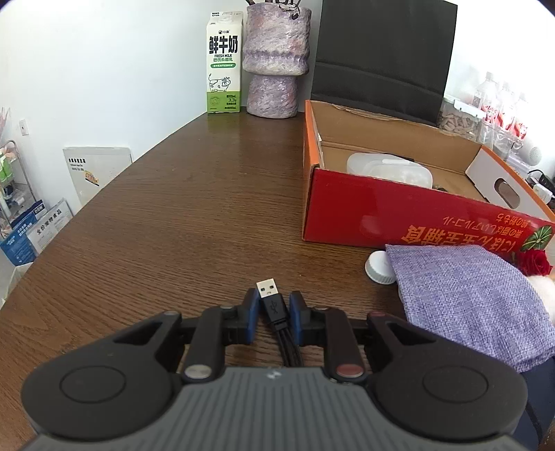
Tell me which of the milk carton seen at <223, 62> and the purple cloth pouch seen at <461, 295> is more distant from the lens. The milk carton
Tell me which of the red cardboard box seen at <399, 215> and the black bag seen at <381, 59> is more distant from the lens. The black bag
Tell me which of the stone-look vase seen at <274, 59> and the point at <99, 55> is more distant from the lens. The point at <99, 55>
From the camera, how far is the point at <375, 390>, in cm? 5.0 cm
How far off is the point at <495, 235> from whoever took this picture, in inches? 7.5 in
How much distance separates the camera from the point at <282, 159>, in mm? 350 mm
